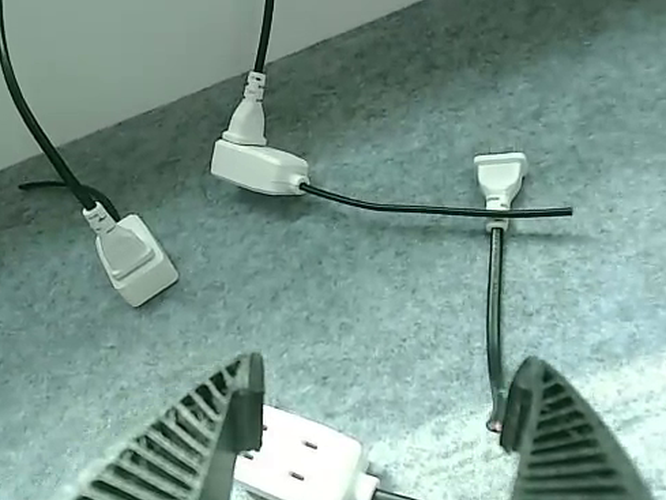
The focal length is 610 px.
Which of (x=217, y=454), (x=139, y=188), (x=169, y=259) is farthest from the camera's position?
(x=139, y=188)

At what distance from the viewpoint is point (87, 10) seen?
0.374 meters

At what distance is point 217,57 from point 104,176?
0.109 metres

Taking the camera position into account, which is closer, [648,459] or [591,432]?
[591,432]

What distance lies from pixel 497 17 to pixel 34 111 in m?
0.308

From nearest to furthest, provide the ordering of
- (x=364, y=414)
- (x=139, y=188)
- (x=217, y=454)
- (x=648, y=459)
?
(x=217, y=454)
(x=648, y=459)
(x=364, y=414)
(x=139, y=188)

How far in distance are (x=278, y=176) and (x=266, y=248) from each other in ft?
0.123

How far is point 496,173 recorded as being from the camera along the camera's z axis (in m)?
0.282

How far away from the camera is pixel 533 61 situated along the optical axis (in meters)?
0.339

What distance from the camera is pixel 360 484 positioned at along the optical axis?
215mm

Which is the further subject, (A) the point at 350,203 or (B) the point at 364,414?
(A) the point at 350,203

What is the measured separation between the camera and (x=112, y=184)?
0.390m

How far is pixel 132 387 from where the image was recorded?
0.938 ft

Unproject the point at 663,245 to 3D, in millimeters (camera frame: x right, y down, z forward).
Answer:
(131, -2, 249)

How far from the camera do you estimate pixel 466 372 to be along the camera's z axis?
240 mm

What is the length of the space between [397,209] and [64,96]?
0.261 m

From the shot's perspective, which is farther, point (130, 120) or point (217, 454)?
point (130, 120)

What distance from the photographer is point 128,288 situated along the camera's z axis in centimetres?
30.7

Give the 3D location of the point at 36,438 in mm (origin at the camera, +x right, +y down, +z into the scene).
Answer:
(-140, 89, 286)

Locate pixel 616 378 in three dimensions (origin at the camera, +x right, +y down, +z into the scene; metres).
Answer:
(0.101, 0.046, 0.223)

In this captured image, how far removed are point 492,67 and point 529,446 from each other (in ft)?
0.936

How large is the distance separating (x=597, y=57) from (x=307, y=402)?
23.1 cm

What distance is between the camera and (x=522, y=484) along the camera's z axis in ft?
0.306
